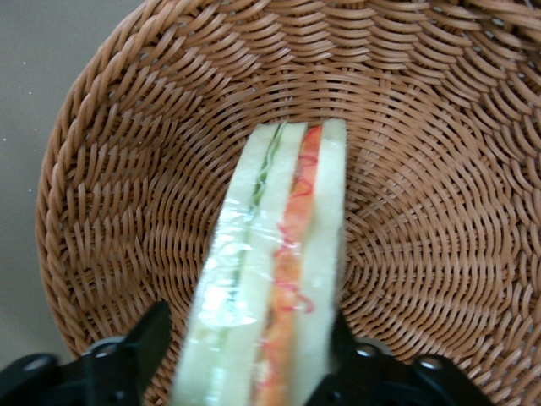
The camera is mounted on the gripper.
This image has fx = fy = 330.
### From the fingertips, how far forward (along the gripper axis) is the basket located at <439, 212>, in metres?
~0.022 metres.

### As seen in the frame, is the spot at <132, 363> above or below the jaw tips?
Below.

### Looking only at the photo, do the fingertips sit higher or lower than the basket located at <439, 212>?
Lower.

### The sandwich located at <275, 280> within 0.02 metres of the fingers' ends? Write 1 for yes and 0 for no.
0

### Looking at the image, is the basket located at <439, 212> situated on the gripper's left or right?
Right.

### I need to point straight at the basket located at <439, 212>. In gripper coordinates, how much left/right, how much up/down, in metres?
Right 0.104 metres and up 0.046 metres.

